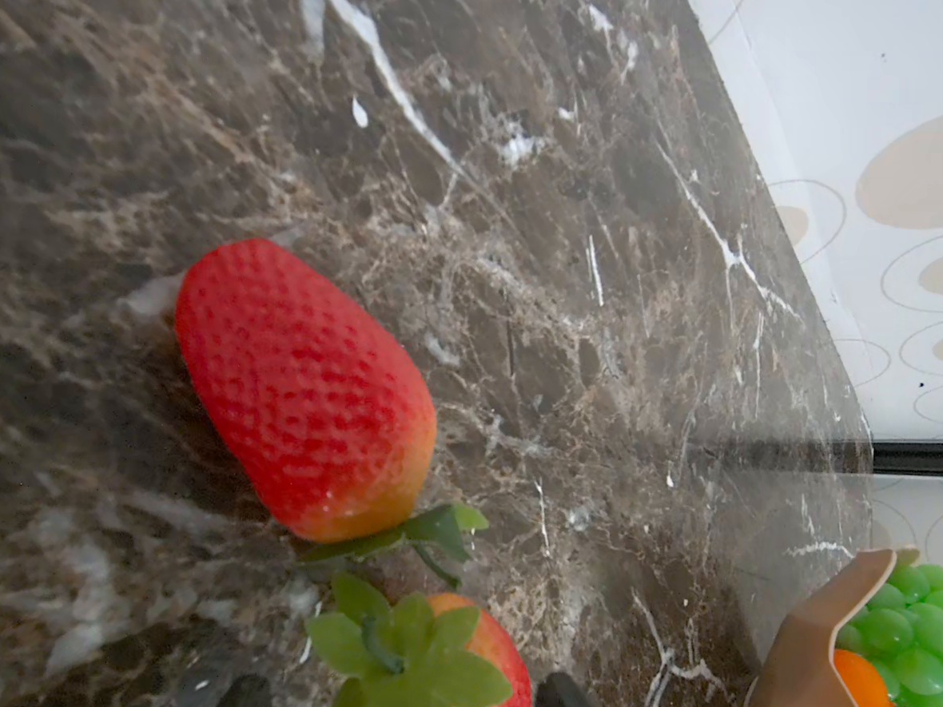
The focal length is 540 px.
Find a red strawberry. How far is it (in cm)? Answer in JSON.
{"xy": [308, 384], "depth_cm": 9.4}
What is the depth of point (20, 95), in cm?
9.0
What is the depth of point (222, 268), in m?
0.10
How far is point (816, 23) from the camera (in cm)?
30.7
